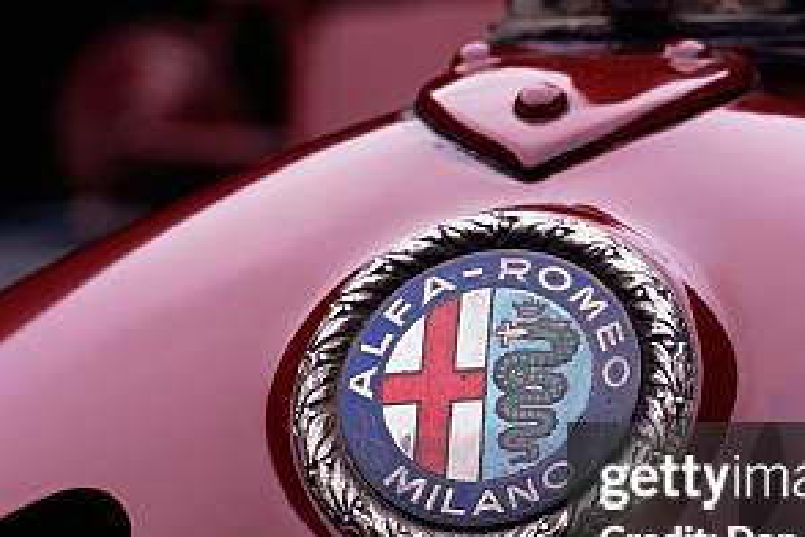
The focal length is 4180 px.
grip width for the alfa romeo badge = 8 cm
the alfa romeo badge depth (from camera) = 76 cm
